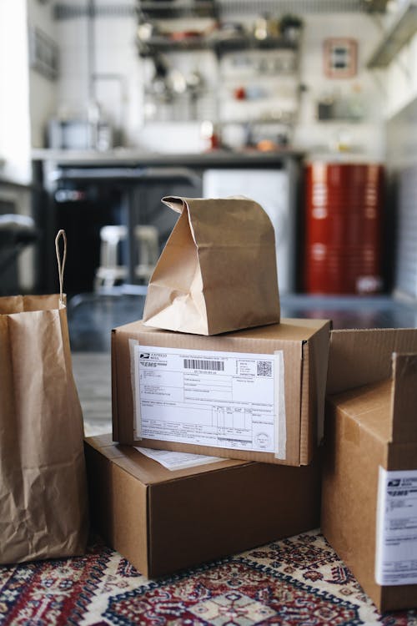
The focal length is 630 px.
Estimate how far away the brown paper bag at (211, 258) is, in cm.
118.5
